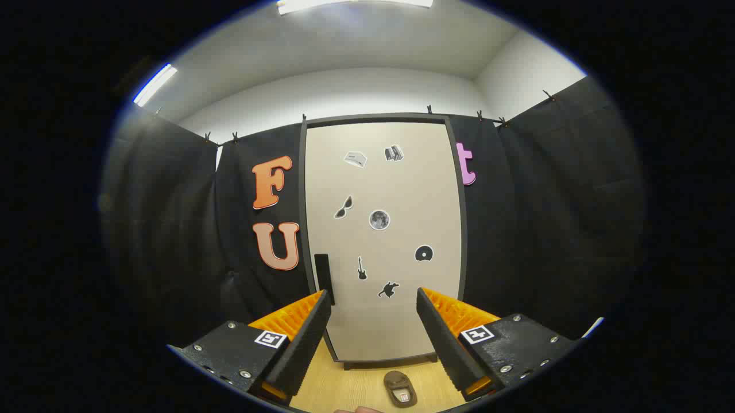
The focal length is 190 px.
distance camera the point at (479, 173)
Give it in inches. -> 40.8in
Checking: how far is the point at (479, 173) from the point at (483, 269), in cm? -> 70.3cm
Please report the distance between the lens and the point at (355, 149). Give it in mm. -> 389mm
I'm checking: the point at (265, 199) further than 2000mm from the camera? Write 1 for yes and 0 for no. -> 0
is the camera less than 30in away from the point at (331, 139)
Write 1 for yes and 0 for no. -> 1
